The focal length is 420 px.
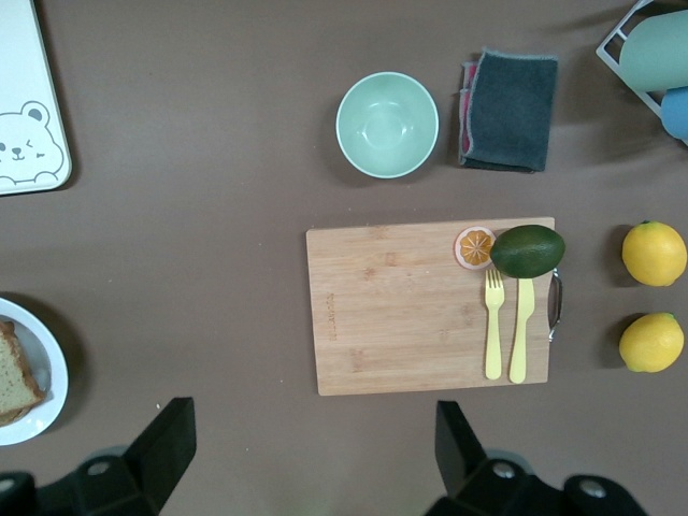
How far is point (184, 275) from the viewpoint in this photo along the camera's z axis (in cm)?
57.3

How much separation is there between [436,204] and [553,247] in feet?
0.498

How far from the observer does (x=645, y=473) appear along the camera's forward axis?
630 mm

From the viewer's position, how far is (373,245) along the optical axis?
1.808 ft

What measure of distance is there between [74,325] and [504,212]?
0.620m

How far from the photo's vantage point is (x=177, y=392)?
0.607 metres

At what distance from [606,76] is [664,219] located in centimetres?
20.7

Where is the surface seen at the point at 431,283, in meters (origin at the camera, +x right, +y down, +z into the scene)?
(0.114, 0.031, 0.560)

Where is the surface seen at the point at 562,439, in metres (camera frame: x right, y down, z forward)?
(0.325, 0.270, 0.619)

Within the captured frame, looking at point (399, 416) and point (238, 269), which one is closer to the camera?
point (238, 269)

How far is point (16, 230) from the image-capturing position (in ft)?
1.841

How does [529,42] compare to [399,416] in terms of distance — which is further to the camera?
[399,416]

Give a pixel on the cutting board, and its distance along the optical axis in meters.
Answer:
[392,323], 0.571 meters

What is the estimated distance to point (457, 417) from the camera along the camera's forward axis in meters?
0.133

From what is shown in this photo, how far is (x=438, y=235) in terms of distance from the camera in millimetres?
548

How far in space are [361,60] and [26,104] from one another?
43.2cm

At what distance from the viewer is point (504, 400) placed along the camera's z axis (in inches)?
23.88
